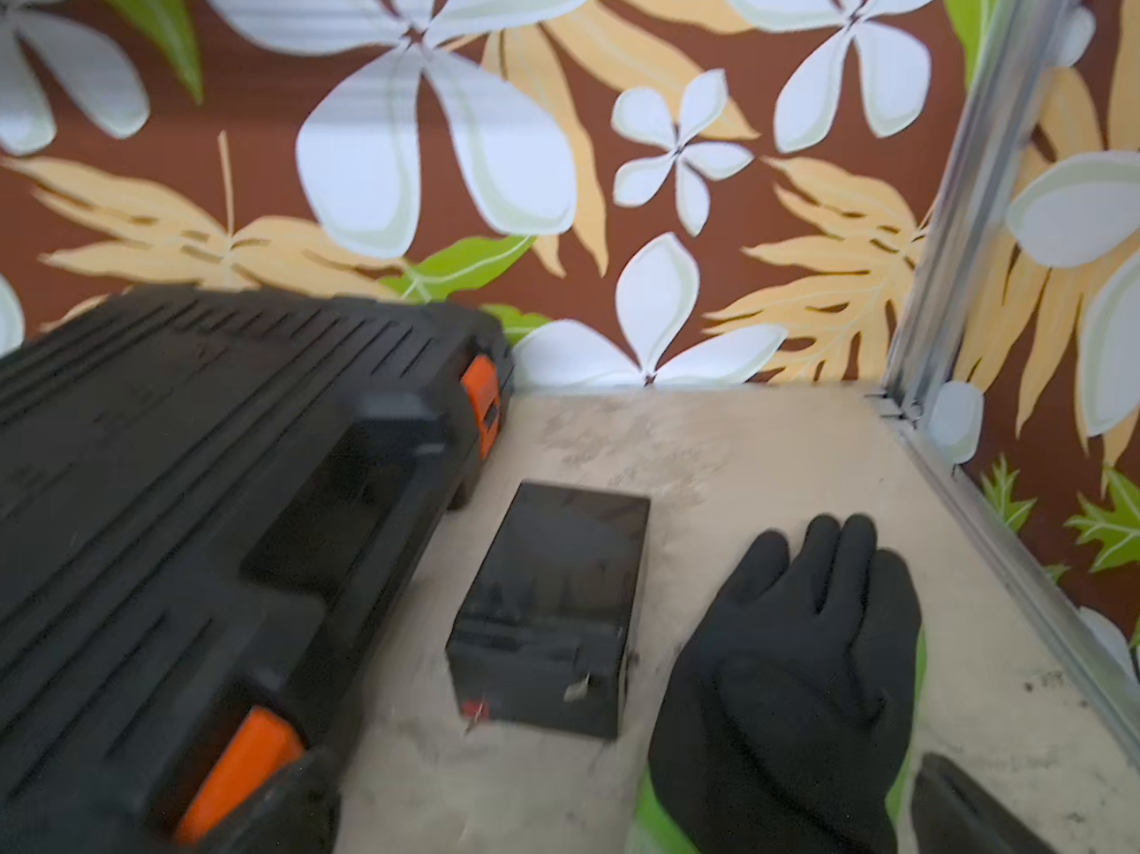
How broad is the small black box?
a. 33 mm
b. 68 mm
Answer: b.
What's the camera's distance to the black glove?
a. 153 mm
b. 238 mm
Answer: b.
Let me know the depth of the big black case.
a. 217 mm
b. 1036 mm
c. 475 mm
Answer: a.
